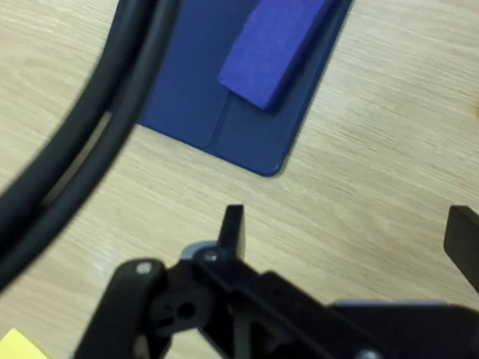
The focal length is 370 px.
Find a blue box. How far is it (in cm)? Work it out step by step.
Location: (276, 48)
Opposite edges: (245, 20), (301, 52)
Span in pixels = √((301 - 245)² + (52 - 20)²) = 64 px
True span ≈ 5.0 cm
Depth = focal length × true span / span in pixels = 370 × 5.0 / 64 = 28.9 cm
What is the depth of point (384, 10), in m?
0.32
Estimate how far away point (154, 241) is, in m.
0.37
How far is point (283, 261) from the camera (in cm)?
35.7
